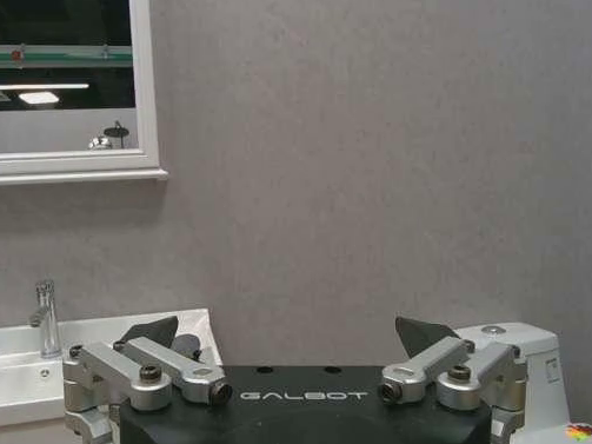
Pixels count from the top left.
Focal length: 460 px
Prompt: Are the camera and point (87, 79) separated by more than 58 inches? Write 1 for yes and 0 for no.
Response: 0

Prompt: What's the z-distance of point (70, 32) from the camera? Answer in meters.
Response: Its depth is about 1.111 meters.

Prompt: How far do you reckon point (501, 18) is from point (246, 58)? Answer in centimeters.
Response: Close to 86.1 centimeters.

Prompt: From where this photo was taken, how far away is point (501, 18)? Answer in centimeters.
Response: It's 152.6 centimeters away.

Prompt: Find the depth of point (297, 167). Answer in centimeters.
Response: Depth: 136.1 centimeters.

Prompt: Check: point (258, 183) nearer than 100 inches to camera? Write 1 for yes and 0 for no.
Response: 1

